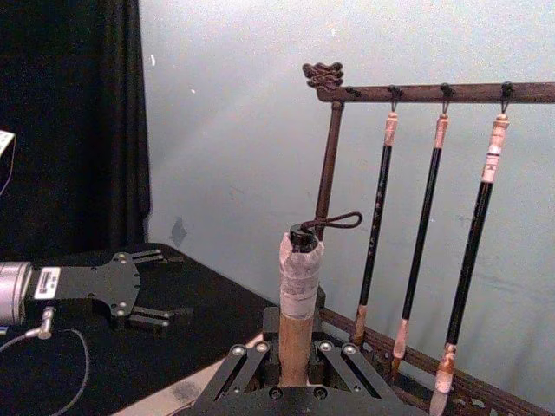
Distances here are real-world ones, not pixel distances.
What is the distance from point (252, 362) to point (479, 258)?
34.8cm

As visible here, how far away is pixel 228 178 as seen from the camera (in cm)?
67.6

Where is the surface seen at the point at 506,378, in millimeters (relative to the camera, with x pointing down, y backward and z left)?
(186, -370, -253)

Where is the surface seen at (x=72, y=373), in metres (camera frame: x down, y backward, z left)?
(0.194, -0.398, 0.239)

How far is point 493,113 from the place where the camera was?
35.7 cm

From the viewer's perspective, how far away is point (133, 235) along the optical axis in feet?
2.992

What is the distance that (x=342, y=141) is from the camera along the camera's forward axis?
0.489 m

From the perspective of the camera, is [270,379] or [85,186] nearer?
[270,379]

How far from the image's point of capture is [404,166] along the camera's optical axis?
1.407 ft

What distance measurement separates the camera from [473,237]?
0.861 ft

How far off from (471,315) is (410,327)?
0.263 feet

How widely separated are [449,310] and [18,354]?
0.530 m

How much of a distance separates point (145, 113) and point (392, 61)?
2.207 feet

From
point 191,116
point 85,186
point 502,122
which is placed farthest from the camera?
point 85,186

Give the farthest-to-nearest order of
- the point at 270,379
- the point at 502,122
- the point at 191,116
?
the point at 191,116
the point at 502,122
the point at 270,379

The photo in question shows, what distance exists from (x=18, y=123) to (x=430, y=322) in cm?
91.3

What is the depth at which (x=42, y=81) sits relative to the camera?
78.2 centimetres

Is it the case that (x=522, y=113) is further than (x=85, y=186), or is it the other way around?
(x=85, y=186)

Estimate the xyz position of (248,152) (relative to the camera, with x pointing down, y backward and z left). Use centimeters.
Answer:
(-10.4, -63.0, 5.0)

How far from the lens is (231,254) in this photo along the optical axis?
2.269 ft

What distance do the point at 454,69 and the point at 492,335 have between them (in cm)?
30.0

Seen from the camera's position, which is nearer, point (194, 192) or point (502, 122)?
point (502, 122)

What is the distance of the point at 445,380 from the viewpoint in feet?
0.927
